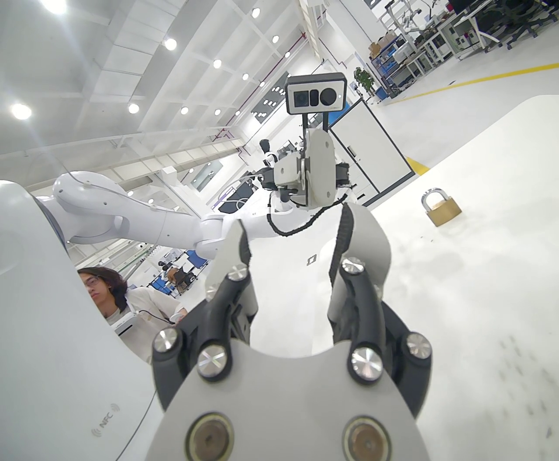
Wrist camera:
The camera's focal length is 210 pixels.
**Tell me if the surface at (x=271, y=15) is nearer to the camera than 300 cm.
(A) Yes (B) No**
(B) No

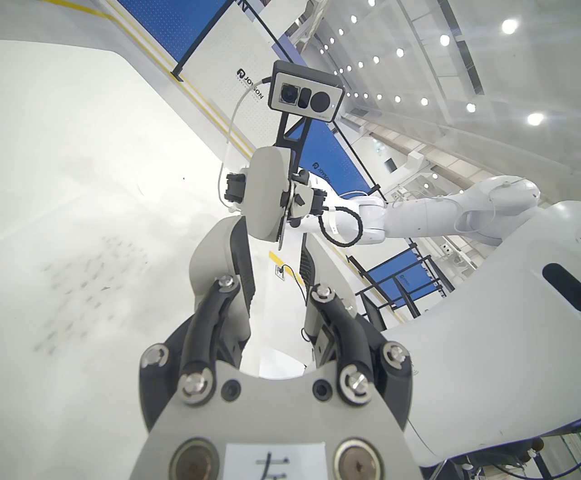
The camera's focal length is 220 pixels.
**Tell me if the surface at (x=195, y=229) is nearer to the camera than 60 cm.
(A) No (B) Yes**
(B) Yes

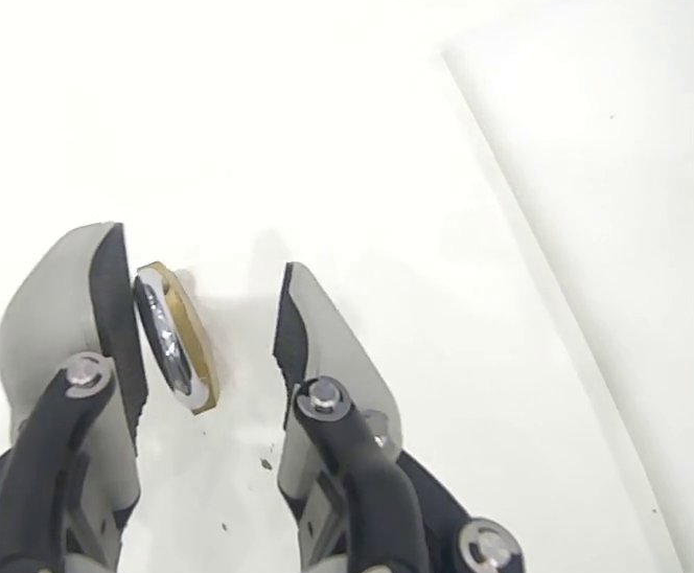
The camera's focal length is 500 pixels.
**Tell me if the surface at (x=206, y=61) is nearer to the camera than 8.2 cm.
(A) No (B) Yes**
(A) No

